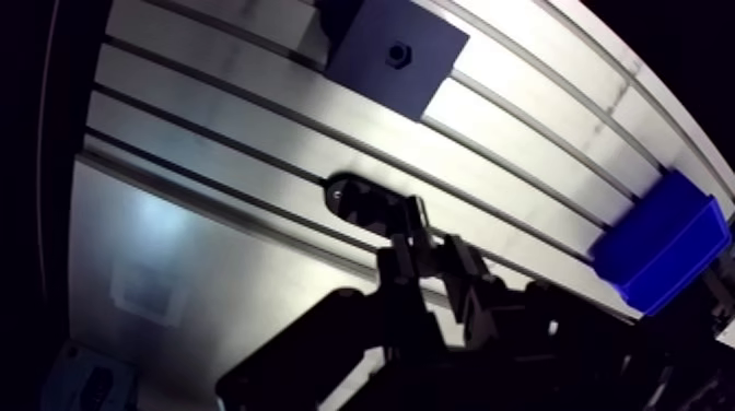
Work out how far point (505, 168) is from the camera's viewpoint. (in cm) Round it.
about 40 cm
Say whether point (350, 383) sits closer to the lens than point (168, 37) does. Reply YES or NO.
NO
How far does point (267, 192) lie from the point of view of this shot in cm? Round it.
about 41 cm
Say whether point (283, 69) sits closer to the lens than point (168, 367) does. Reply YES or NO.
YES
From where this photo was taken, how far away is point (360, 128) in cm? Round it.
about 37 cm
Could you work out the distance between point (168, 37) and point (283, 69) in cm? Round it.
about 11 cm
